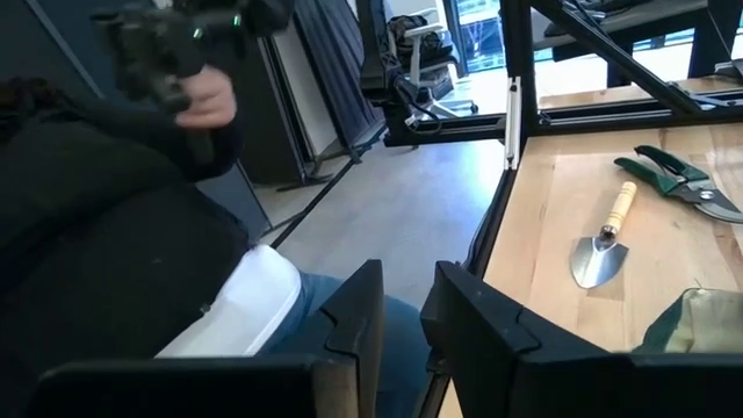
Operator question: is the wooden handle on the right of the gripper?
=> Yep
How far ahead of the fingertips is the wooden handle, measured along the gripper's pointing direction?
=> Roughly 31.6 cm
